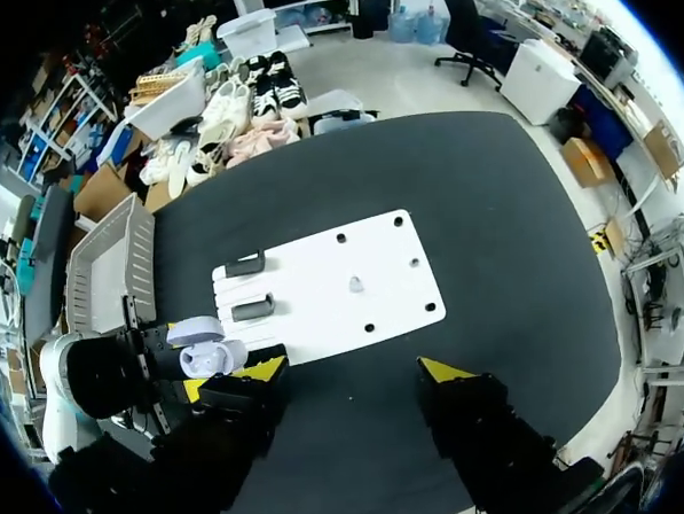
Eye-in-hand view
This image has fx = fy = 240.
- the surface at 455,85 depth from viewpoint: 149 centimeters
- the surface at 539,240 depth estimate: 30 centimeters
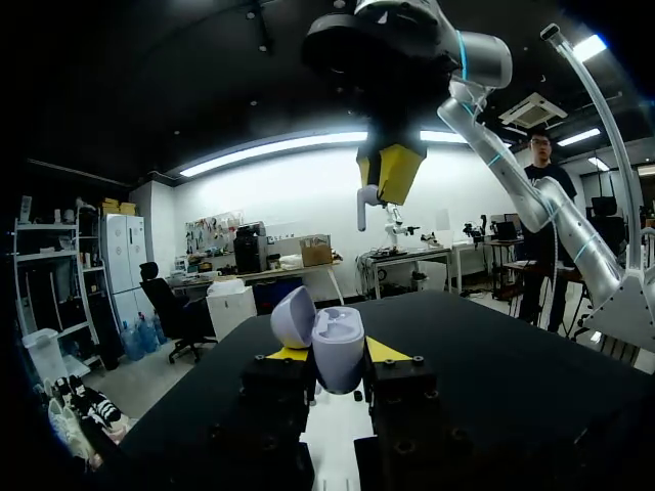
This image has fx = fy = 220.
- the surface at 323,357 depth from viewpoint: 8 centimeters
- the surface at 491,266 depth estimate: 306 centimeters
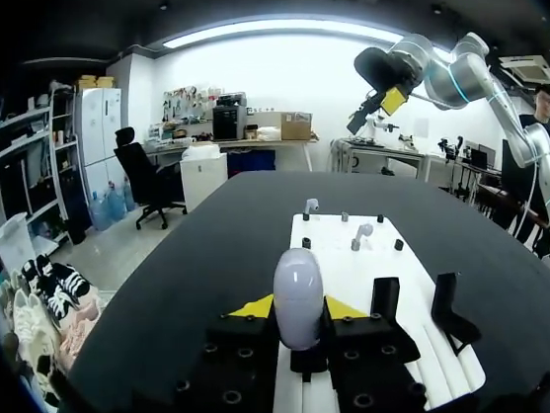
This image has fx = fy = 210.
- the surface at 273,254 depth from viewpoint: 25 centimeters
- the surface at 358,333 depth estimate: 6 centimeters
